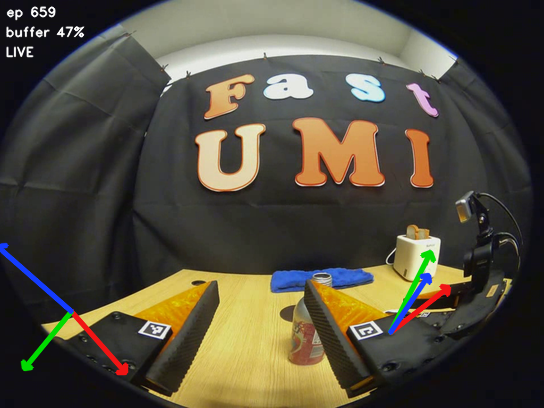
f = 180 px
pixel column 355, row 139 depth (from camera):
66cm.
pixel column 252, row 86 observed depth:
76cm.
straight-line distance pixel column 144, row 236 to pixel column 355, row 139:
105cm.
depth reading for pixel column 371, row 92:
67cm.
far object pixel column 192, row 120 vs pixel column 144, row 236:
Pixel column 192, row 120.
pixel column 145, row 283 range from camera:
66cm.
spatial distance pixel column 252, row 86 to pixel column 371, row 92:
63cm.
